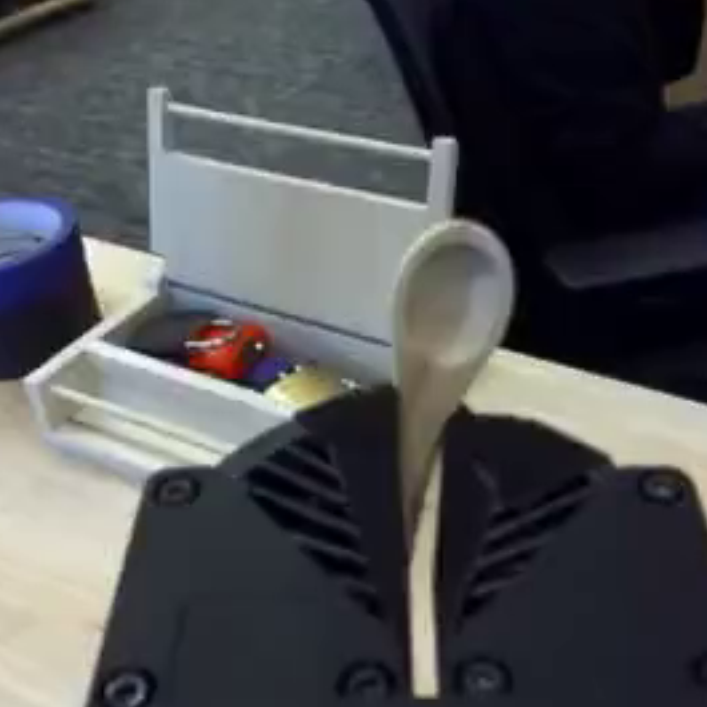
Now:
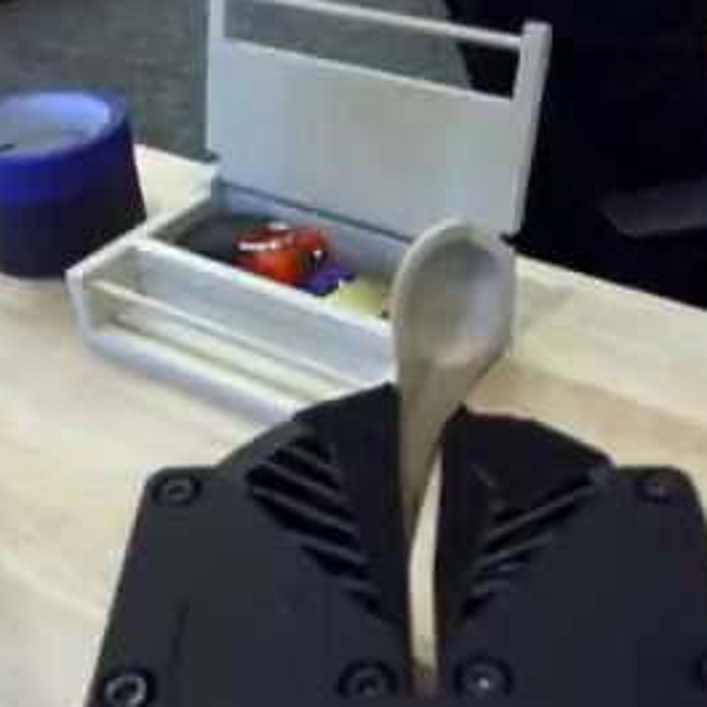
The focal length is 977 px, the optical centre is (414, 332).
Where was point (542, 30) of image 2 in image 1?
[449, 143]
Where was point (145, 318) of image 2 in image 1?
[100, 418]
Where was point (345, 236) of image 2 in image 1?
[285, 329]
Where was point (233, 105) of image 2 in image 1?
[173, 211]
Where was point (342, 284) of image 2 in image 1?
[283, 375]
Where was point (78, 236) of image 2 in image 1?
[34, 343]
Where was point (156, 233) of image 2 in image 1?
[108, 335]
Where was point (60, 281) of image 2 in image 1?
[18, 385]
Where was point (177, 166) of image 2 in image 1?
[127, 259]
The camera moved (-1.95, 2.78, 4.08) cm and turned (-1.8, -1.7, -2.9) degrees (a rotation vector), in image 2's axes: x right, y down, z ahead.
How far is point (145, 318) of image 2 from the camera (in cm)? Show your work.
Match in image 1: (100, 418)
Lens distortion: small
Corrected for the turn = (100, 418) rotated by (1.8, 1.7, 2.9) degrees = (129, 371)
Disparity in y = 371 - 318 = 53 px
Pixels from centre = 371 - 332 = 39 px
Depth = (focal length * move down - pixels from centre * move ahead) / disparity = (977 * 2.78 - 39 * 4.08) / 53 = (2716.06 - 159.12) / 53 = 2556.94 / 53 = 48.2 cm
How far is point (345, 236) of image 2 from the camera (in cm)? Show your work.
Match in image 1: (285, 329)
Lens distortion: small
Corrected for the turn = (285, 329) rotated by (1.8, 1.7, 2.9) degrees = (315, 293)
Disparity in y = 293 - 236 = 57 px
Pixels from centre = 293 - 332 = -39 px
Depth = (focal length * move down - pixels from centre * move ahead) / disparity = (977 * 2.78 - (-39) * 4.08) / 57 = (2716.06 - (-159.12)) / 57 = 2875.18 / 57 = 50.4 cm
